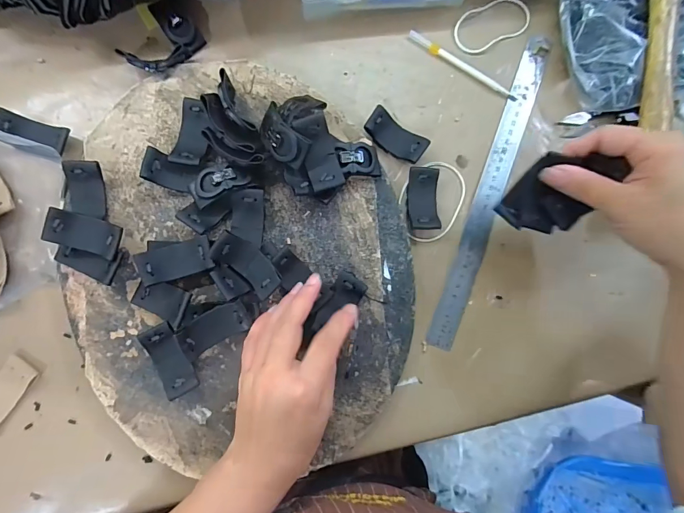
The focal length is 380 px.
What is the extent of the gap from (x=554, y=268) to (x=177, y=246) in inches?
13.43

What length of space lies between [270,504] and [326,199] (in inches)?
9.25

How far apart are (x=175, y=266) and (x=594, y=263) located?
37.6 cm

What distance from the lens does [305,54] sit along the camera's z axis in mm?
357

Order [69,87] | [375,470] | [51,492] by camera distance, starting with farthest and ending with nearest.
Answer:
[375,470] → [69,87] → [51,492]

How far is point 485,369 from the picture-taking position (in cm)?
34.7

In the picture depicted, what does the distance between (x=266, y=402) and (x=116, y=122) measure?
0.859 ft

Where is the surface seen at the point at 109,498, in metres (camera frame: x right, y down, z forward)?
(-0.191, 0.199, 0.289)

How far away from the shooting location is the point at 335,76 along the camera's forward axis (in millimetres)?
359

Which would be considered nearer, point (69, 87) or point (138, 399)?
point (138, 399)

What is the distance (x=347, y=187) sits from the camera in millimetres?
335

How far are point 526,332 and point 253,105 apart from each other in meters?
0.321

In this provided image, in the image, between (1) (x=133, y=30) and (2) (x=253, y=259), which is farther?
(1) (x=133, y=30)

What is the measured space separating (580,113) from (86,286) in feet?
1.536

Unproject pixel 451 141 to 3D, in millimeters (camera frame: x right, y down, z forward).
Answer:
(103, -108, 370)

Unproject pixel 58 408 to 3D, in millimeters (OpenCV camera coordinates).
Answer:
(-235, 126, 292)

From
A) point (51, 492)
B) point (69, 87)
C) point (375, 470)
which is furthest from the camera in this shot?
point (375, 470)

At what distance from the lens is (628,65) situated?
14.19 inches

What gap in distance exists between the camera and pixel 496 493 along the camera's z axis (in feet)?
3.074

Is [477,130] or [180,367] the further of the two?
[477,130]

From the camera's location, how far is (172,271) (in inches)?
11.40

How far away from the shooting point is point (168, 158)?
302 millimetres

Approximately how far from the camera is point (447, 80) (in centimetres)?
37.2
